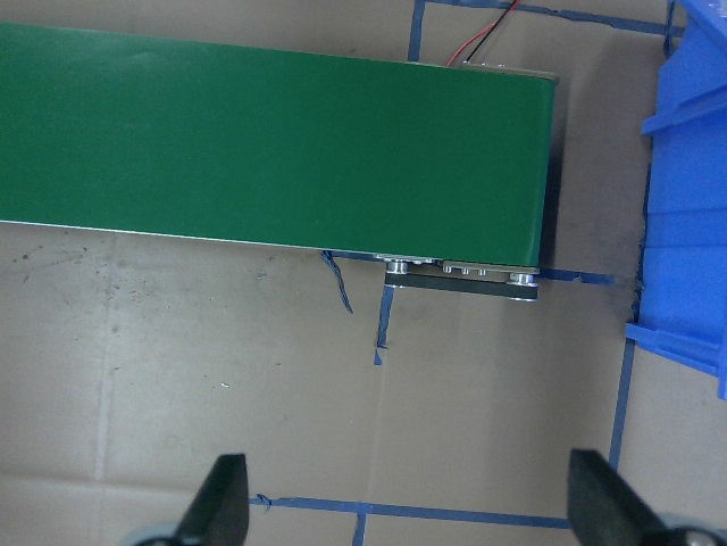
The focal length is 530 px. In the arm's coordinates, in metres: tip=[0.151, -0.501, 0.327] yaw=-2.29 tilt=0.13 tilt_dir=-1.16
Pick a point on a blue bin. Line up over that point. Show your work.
Blue bin: pixel (683, 317)
Spot straight below the gripper: (360, 338)
Error right in the picture ~ 0.261 m
Error up in the picture ~ 0.019 m
Picture right, in the arm's axes = (cos(yaw), sin(yaw)) = (cos(-2.29), sin(-2.29)) = (-0.659, -0.752)
Picture up, in the arm's axes = (-sin(yaw), cos(yaw)) = (0.752, -0.659)
Move = error right * picture right + error up * picture up = 0.261 * (-0.659, -0.752) + 0.019 * (0.752, -0.659) = (-0.158, -0.209) m
Target = tip + move = (0.151, -0.501) + (-0.158, -0.209) = (-0.007, -0.710) m
Length of the move = sqrt((-0.158)**2 + (-0.209)**2) = 0.262 m
Lined up already (within 0.02 m)? 0.262 >= 0.02, so no
